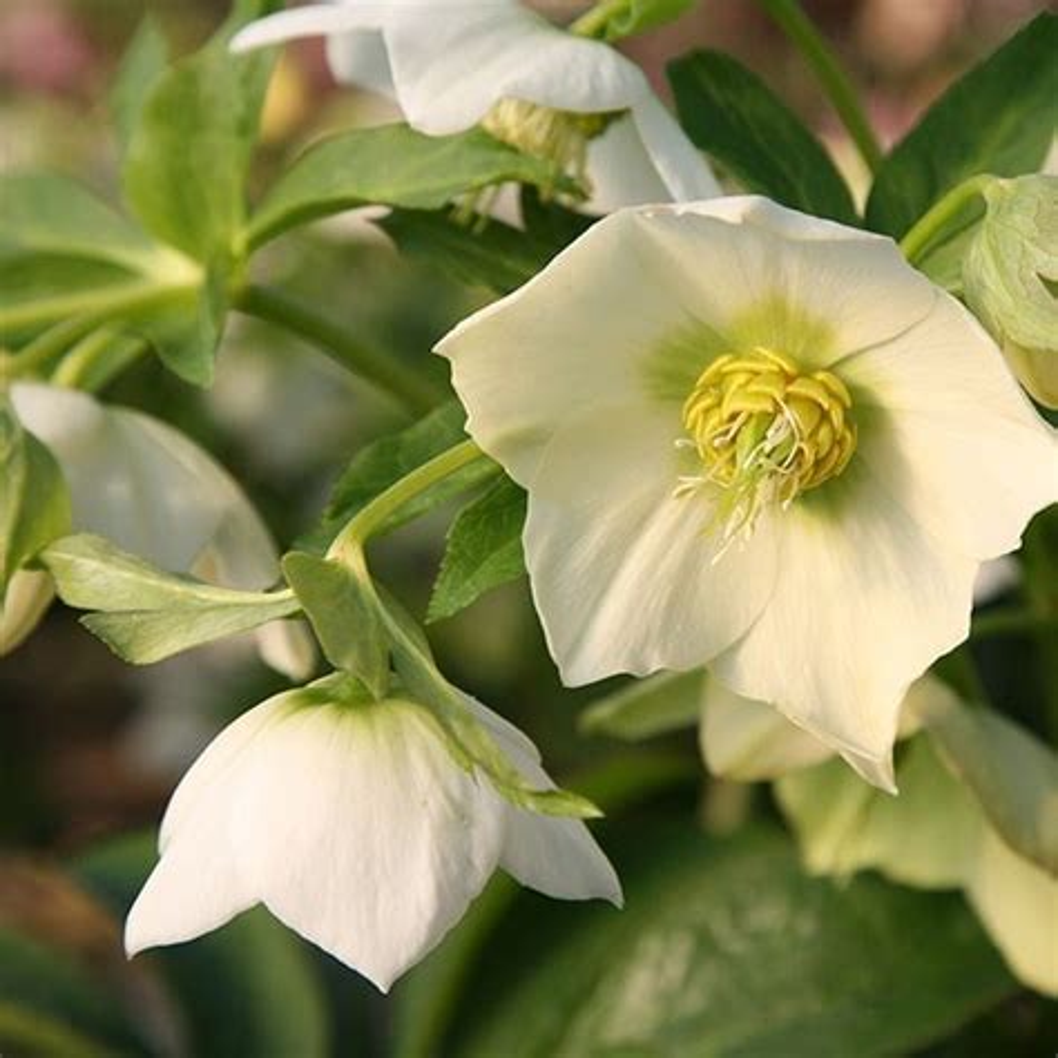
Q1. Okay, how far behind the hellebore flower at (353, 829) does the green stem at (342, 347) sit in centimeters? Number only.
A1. 10

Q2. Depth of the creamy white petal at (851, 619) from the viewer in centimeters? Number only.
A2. 36

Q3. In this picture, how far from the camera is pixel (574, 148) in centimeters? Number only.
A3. 40

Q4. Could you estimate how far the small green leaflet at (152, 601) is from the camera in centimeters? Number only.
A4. 35

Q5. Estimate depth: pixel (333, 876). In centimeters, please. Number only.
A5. 34

